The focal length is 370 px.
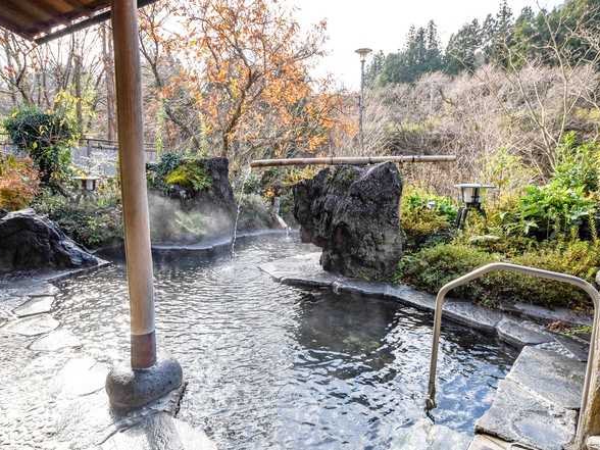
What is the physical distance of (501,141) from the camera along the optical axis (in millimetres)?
12079

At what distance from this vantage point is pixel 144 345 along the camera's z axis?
263cm

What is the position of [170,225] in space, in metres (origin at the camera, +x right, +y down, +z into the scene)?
(-3.19, 0.00, 8.99)

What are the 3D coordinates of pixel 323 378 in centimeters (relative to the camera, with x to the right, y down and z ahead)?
(20, 133, 322)

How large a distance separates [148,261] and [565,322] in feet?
14.5

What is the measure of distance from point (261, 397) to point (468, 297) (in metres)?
3.35

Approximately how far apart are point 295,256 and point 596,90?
1230 cm

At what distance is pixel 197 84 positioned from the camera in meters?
10.5

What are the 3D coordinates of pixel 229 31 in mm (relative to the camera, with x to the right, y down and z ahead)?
(-1810, -4911, 9316)

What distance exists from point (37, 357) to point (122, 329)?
85 centimetres

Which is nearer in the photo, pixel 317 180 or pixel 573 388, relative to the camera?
pixel 573 388

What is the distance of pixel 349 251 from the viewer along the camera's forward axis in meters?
6.03

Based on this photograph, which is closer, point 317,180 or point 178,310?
point 178,310

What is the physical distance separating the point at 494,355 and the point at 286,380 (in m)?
2.11

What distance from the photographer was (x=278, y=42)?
958 centimetres

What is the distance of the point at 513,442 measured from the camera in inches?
93.0

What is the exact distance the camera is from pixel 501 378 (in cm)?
332

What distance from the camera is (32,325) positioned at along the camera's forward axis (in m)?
3.86

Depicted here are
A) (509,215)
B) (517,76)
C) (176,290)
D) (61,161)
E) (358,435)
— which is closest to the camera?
(358,435)

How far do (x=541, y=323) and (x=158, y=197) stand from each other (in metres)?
8.10

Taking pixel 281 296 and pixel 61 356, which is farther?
pixel 281 296

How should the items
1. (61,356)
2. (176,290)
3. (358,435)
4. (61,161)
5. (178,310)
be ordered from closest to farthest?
1. (358,435)
2. (61,356)
3. (178,310)
4. (176,290)
5. (61,161)

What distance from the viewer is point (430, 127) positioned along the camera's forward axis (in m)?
17.9
